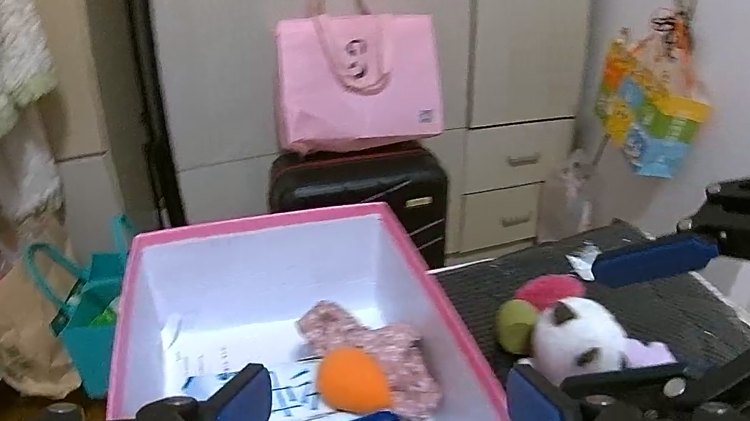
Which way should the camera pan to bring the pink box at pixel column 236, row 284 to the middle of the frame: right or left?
Left.

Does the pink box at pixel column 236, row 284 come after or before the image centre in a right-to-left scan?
After.

